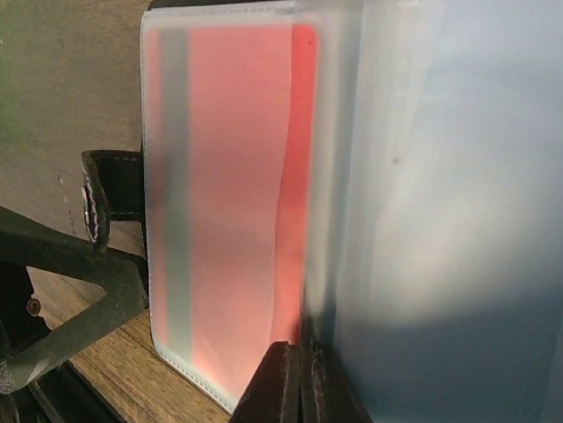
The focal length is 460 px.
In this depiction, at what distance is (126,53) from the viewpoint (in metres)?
0.142

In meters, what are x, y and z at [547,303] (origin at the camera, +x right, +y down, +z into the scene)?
(0.034, 0.012, 0.059)

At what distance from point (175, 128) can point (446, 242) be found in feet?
0.225

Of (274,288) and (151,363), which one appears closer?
(274,288)

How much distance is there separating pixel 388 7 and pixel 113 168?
3.53 inches

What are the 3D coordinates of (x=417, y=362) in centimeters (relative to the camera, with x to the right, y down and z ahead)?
(2.2, 2.4, 7.4)

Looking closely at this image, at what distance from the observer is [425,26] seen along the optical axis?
0.208 ft

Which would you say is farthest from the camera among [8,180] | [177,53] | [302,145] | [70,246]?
[8,180]

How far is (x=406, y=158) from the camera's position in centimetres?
6.8

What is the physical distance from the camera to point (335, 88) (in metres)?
0.077

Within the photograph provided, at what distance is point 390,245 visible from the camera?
73 mm

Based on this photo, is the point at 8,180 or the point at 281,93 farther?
the point at 8,180

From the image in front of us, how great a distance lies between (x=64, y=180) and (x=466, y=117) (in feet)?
0.587

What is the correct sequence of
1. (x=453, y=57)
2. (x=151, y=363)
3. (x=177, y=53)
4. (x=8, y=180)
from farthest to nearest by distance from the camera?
(x=8, y=180)
(x=151, y=363)
(x=177, y=53)
(x=453, y=57)

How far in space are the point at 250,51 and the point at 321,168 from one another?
2.7 cm

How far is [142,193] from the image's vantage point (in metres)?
0.130

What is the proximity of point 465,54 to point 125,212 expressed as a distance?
0.325 feet

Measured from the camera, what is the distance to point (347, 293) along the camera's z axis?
0.271 feet

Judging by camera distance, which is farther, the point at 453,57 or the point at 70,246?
the point at 70,246

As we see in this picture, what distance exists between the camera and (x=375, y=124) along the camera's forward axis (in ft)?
0.235

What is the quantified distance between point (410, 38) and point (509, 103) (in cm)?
1.7

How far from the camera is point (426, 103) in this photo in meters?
0.065

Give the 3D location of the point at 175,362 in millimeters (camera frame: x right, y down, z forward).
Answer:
(-29, 41, 126)
